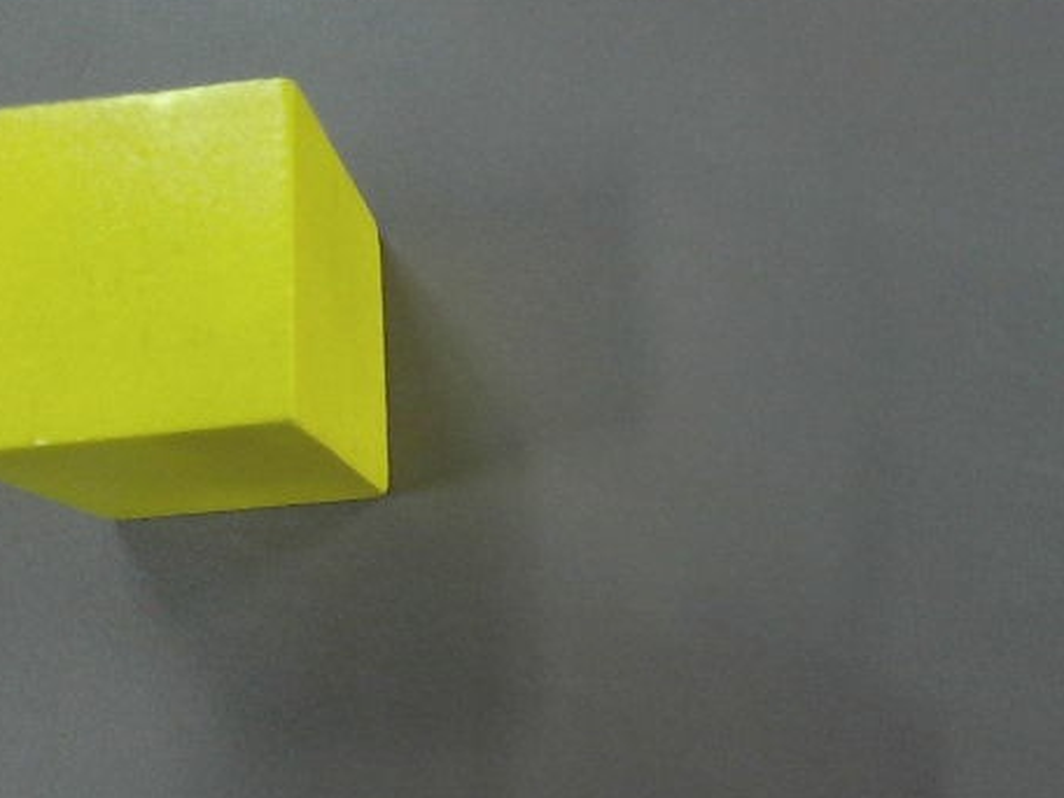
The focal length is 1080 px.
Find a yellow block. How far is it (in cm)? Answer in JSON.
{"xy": [164, 302], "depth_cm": 14.2}
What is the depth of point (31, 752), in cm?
18.5
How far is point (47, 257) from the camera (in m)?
0.14
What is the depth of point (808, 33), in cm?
20.3
